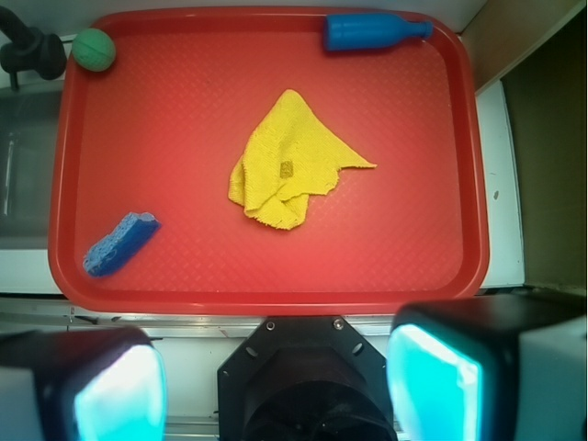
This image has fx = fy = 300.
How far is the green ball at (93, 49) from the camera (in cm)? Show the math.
Real size ≈ 4.4 cm
Endpoints: (77, 34), (110, 66)
Apparent size = sqrt((110 - 77)^2 + (66 - 34)^2) = 46 px
Depth = focal length * real size / apparent size = 300 * 4.4 / 46 = 28.7 cm
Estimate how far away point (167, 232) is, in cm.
30.0
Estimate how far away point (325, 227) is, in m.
0.304
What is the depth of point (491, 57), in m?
0.282
